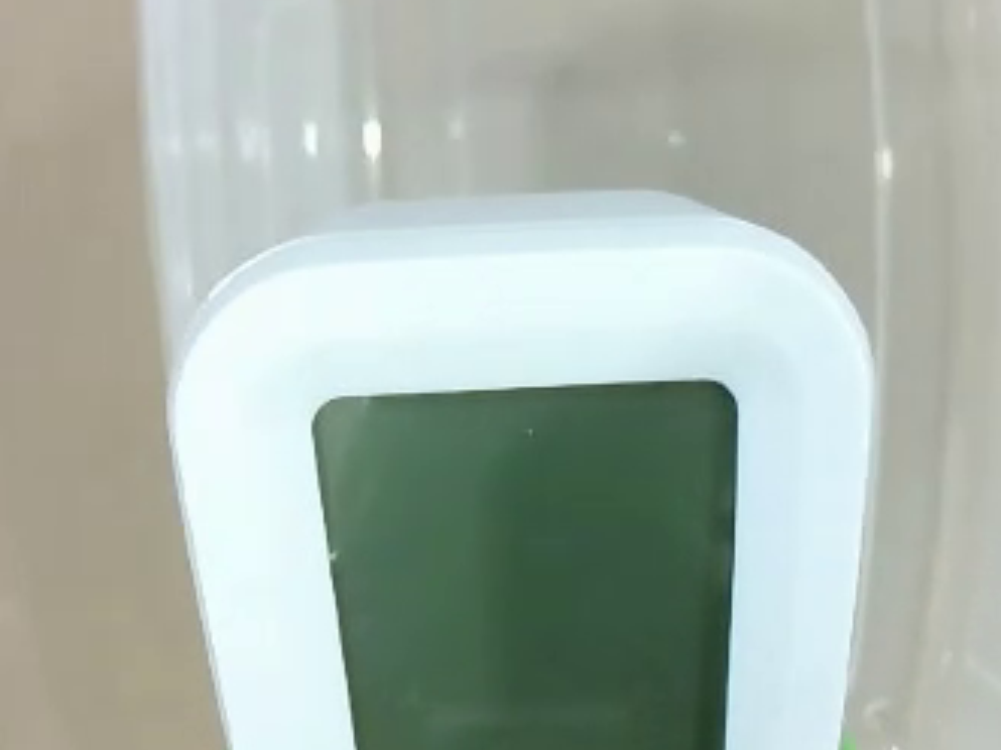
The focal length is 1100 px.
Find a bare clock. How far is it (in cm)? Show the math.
Location: (530, 666)
Edge pixels: (216, 664), (848, 654)
Size in pixels = √((848 - 216)² + (664 - 654)²) = 632 px
Real size ≈ 6.1 cm
Depth = focal length × real size / size in pixels = 1100 × 6.1 / 632 = 10.6 cm
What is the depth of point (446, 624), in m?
0.101
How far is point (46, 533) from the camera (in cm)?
32.9
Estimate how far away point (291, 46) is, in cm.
28.1
